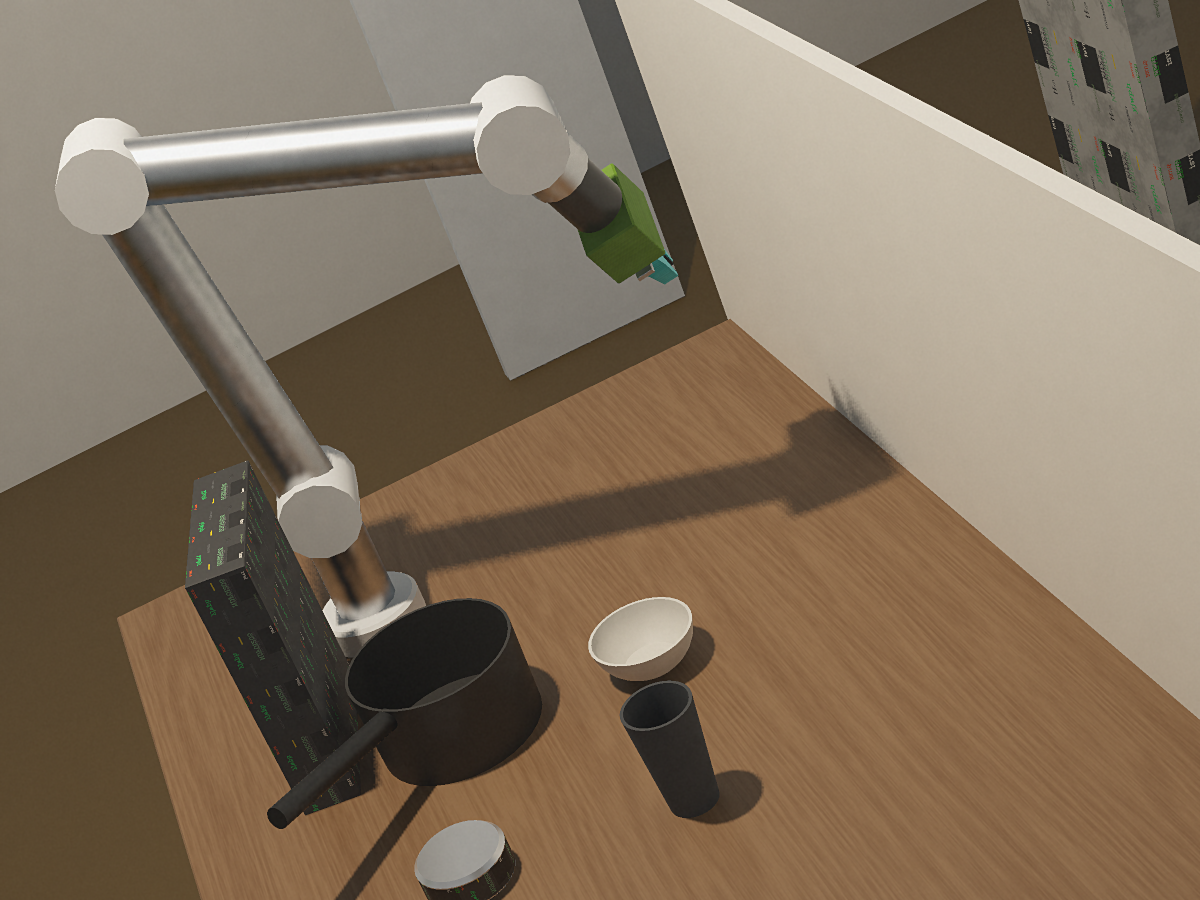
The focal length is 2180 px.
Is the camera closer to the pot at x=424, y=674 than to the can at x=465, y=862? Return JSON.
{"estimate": false}
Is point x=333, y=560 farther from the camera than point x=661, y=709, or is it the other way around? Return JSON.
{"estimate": "point x=333, y=560"}
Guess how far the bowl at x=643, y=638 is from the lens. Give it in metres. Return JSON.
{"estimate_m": 2.14}
